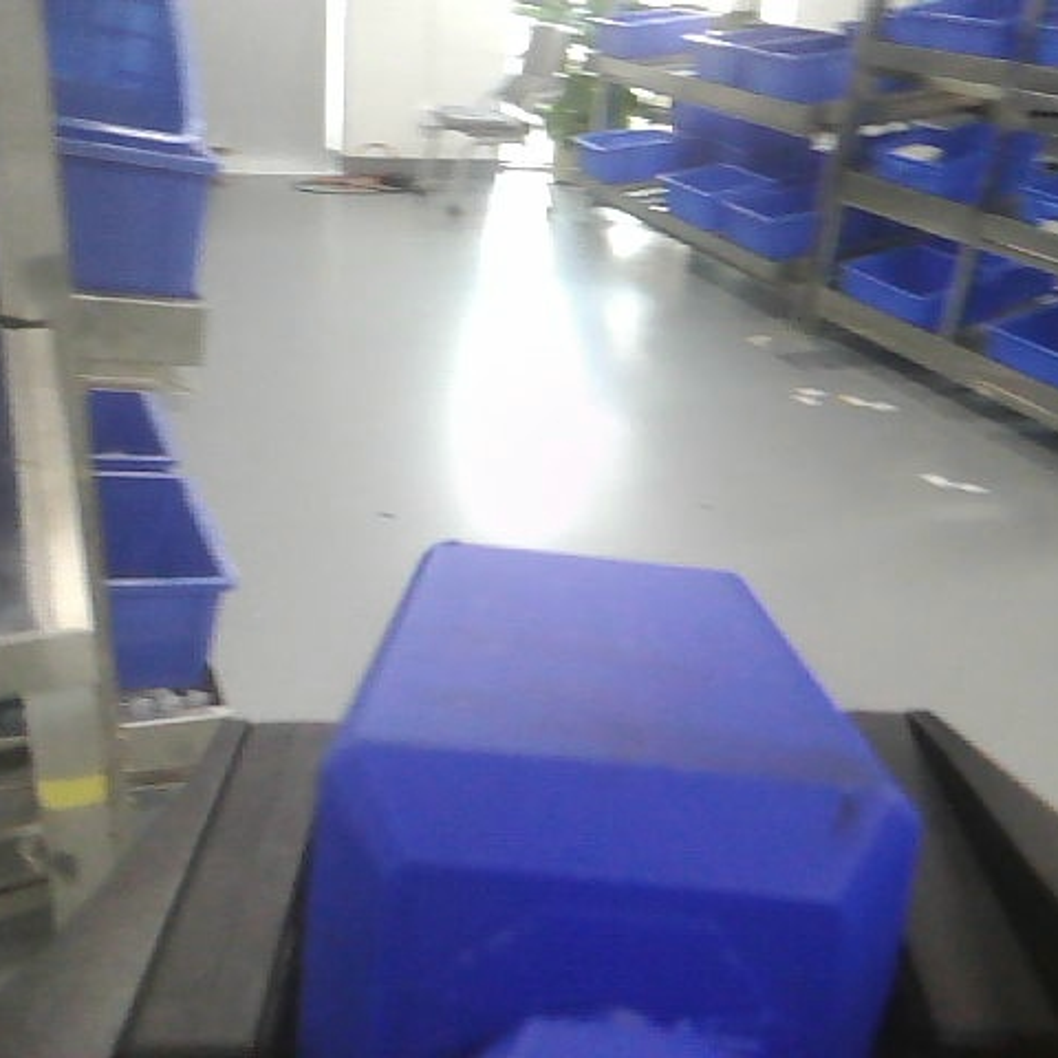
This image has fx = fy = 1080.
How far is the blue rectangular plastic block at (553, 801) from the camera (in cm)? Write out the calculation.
Actual size: about 4.1 cm
Edge pixels: (318, 801), (907, 801)
Size in pixels = 907 - 318 = 589 px
Distance from the camera = focal length * actual size / size in pixels = 1080 * 4.1 / 589 = 7.5 cm
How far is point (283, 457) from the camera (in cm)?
280.7
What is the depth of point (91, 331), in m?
1.019
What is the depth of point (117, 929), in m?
0.078
